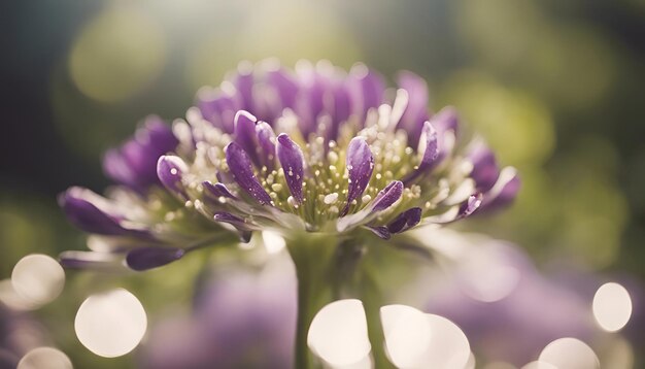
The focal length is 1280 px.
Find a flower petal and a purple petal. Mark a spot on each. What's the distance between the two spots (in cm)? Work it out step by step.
Flower petal: pixel (90, 213), depth ≈ 16.7 cm
Purple petal: pixel (358, 169), depth ≈ 15.3 cm
Gap in the image plane ≈ 3.5 cm
Depth gap = 16.7 - 15.3 = 1.4 cm
Total distance = √(gap in the image plane² + depth gap²) = √(3.5² + 1.4²) = 3.8 cm
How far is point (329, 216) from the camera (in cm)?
16.1
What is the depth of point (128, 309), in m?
0.213
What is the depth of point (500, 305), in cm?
20.4
